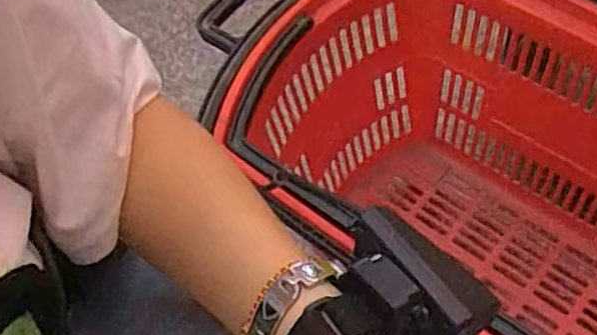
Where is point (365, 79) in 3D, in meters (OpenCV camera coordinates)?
(0.080, -0.101, 0.762)

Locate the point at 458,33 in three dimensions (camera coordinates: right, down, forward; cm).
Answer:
(17.8, -14.7, 71.6)

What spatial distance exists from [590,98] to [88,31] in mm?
524

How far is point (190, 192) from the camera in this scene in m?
0.317

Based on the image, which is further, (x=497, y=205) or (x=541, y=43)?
(x=497, y=205)

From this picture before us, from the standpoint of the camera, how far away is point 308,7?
66.8cm

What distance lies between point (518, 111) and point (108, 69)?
1.782 feet

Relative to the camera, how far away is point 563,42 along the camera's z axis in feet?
2.079

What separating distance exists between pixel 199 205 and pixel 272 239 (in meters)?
0.039

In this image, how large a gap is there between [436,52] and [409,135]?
5.74 inches

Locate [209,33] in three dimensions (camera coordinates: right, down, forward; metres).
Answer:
(-0.083, -0.128, 0.658)

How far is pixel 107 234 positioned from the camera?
32.7cm

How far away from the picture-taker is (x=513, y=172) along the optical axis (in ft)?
2.636

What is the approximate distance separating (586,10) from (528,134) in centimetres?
18.2

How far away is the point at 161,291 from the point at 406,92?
0.503m

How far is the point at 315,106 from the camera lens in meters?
0.716

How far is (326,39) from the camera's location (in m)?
0.676

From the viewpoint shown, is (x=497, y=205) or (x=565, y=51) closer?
(x=565, y=51)

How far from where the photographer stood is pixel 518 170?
31.35 inches

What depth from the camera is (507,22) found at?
66.5cm
